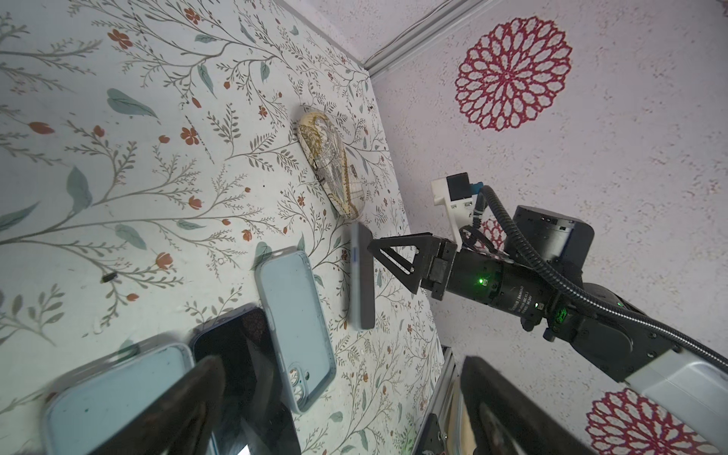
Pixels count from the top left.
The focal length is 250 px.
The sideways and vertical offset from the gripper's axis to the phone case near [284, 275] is 6.7 cm left and 8.3 cm down.
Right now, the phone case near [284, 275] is 19.5 cm from the gripper tips.
